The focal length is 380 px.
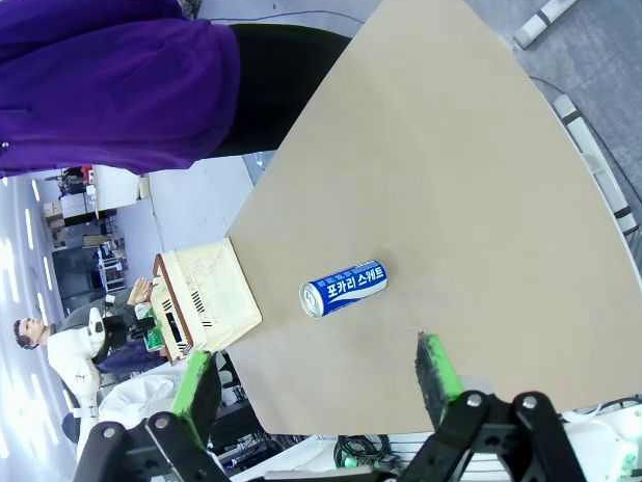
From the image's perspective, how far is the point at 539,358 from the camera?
0.39 meters

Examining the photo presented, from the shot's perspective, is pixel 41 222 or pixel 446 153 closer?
pixel 446 153

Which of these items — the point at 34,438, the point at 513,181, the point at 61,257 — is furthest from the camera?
the point at 61,257

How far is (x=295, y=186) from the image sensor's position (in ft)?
2.35

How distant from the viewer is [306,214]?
710mm

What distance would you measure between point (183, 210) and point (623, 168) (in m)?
3.76

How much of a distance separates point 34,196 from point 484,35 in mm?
8615

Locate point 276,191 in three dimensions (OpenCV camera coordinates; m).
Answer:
(-0.092, -0.104, 0.774)

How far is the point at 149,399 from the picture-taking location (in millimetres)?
1751

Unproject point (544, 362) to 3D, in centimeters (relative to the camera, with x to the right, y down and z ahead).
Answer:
(27.6, 14.8, 38.5)

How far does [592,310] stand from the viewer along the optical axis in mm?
330

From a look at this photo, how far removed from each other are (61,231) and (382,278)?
277.41 inches

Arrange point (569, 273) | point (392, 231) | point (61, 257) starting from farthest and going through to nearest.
point (61, 257), point (392, 231), point (569, 273)

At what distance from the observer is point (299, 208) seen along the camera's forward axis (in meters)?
0.72

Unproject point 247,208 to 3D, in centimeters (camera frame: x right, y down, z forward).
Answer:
(-17.8, -8.0, 89.2)

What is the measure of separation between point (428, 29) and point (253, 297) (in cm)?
76.6

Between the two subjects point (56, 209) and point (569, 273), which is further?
point (56, 209)

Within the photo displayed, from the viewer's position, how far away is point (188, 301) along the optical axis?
2.863ft

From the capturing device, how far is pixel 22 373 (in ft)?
10.70

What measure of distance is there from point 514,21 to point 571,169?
99.6 cm

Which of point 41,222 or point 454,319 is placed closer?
point 454,319

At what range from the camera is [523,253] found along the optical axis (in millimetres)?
391

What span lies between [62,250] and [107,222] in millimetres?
1017
